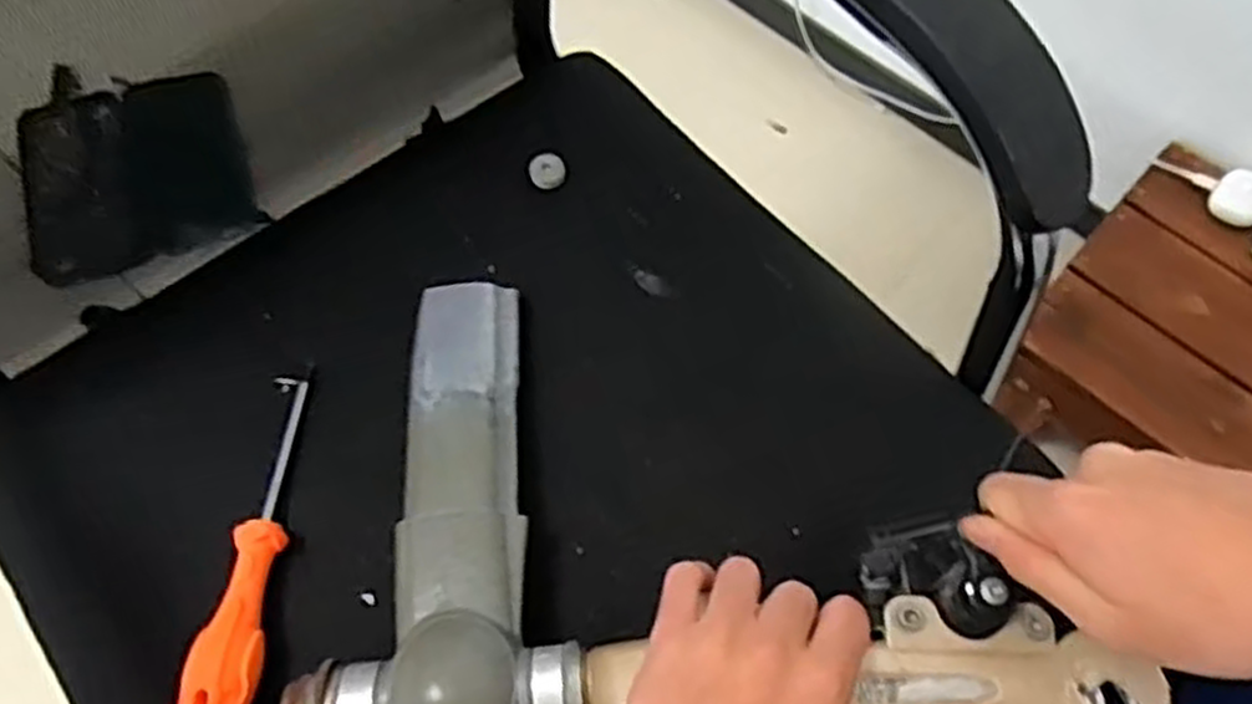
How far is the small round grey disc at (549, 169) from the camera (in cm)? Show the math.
Edges: (526, 171), (567, 171)
True size ≈ 2.6 cm
Size in the image = 567 − 526 = 41 px
Focal length ≈ 960 px
Distance = focal length × true size ÷ size in the image = 960 × 2.6 ÷ 41 = 60.9 cm
